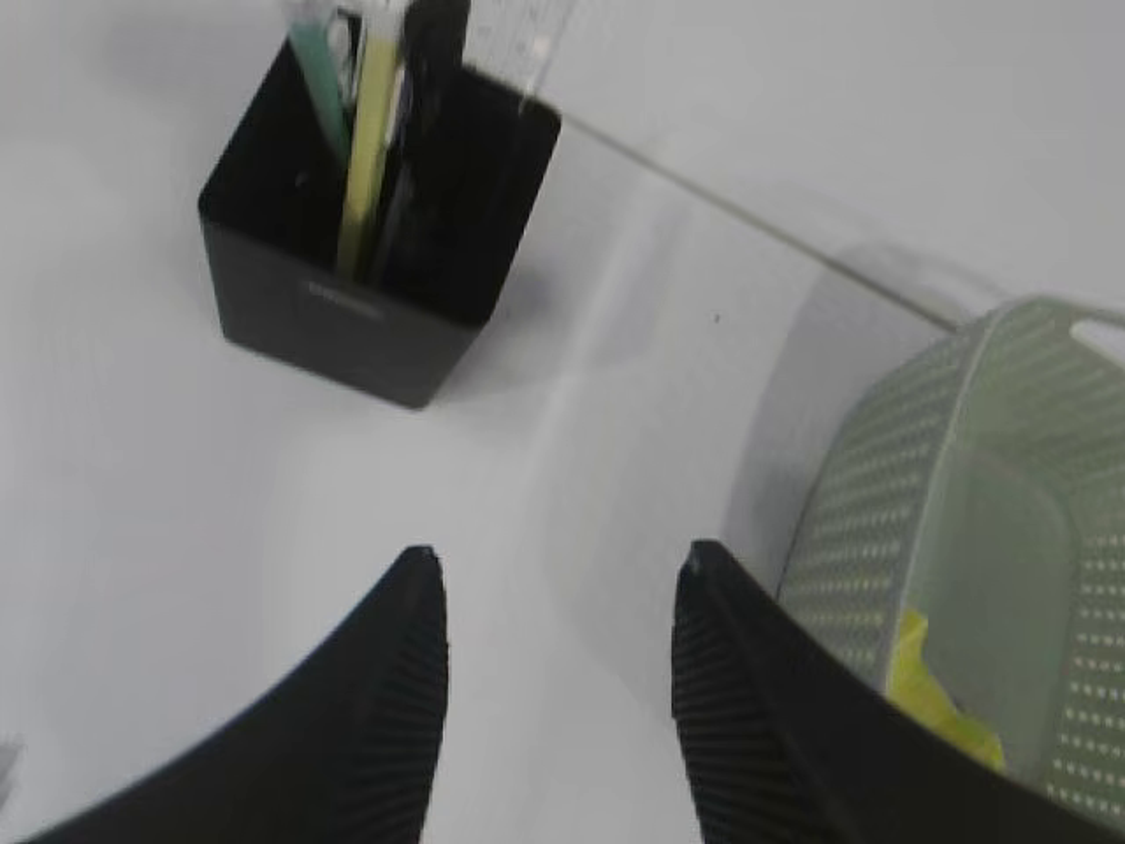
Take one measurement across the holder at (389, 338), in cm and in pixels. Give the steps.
Real size ≈ 7.4 cm
Edge pixels: (222, 158), (510, 265)
Size in pixels = √((510 − 222)² + (265 − 158)²) = 307 px
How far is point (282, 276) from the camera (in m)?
0.220
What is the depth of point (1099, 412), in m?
0.337
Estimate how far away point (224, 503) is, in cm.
28.2
